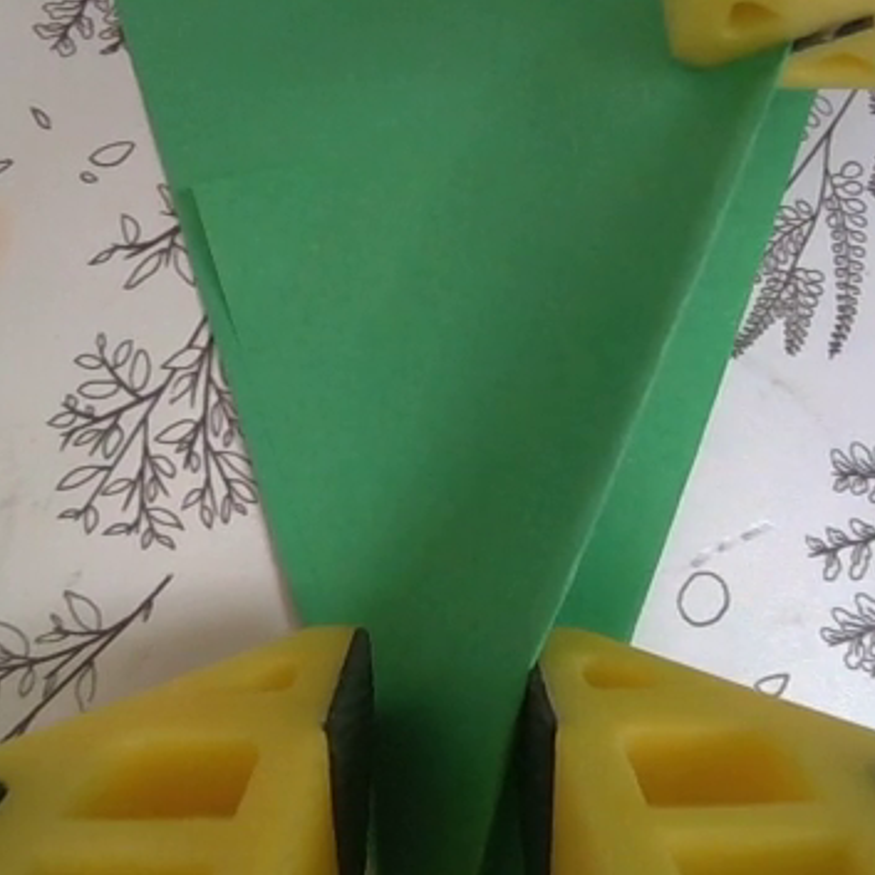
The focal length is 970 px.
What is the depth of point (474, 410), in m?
0.11
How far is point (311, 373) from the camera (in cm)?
10.9
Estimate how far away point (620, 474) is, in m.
0.11
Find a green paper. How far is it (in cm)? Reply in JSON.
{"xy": [452, 172], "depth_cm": 11.6}
